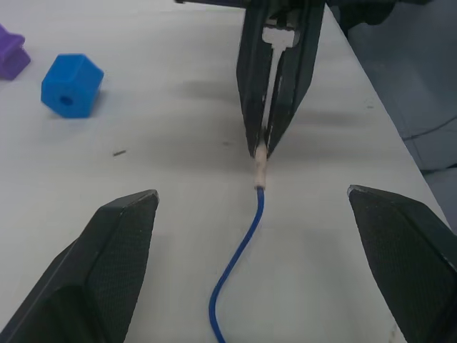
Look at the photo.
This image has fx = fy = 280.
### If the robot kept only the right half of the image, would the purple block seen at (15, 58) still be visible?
No

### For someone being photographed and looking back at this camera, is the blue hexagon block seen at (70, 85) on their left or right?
Right

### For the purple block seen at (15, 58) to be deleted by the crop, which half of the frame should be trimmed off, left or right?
Left

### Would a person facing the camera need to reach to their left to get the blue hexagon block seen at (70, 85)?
No

